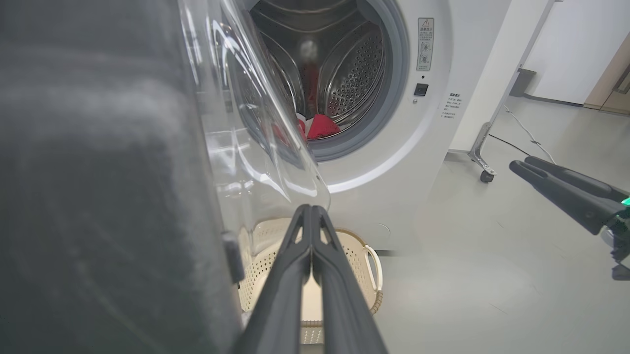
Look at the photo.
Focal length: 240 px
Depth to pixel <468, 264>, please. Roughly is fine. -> I'd estimate 68 cm.
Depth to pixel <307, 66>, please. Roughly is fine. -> I'd estimate 69 cm.
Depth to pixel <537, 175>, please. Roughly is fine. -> I'd estimate 20 cm.
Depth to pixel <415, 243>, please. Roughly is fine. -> I'd estimate 72 cm.
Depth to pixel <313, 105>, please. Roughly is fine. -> I'd estimate 75 cm.
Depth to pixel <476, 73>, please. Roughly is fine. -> I'd estimate 38 cm.
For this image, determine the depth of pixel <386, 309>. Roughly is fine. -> Pixel <386, 309> sits about 55 cm away.
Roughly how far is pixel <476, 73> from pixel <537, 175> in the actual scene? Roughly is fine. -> I'd say 26 cm.
